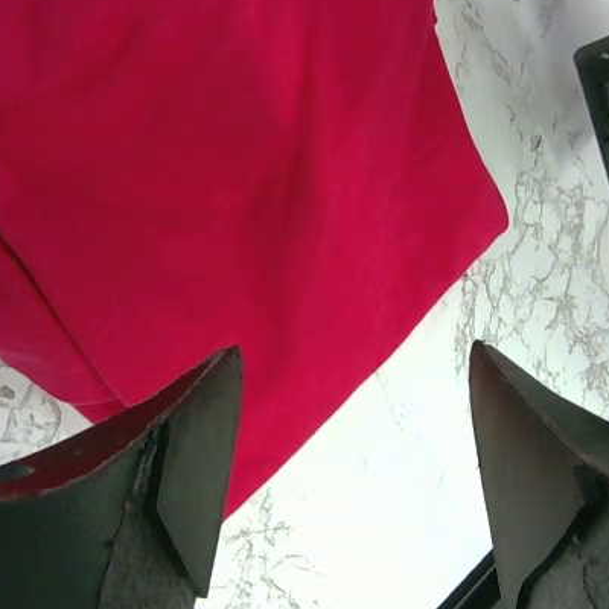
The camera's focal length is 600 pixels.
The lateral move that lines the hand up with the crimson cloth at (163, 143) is 7 centimetres to the left.
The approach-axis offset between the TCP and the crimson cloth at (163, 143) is 9 centimetres.
